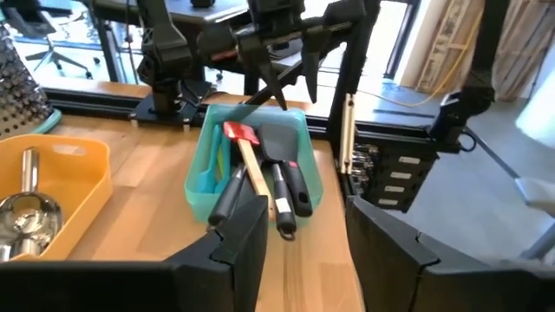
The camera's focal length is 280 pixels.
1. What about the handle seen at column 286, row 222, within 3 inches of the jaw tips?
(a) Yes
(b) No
b
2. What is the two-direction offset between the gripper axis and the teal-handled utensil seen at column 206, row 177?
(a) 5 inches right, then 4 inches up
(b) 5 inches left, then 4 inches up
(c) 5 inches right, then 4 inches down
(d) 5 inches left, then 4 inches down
d
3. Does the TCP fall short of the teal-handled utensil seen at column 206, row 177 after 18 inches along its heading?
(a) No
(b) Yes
a
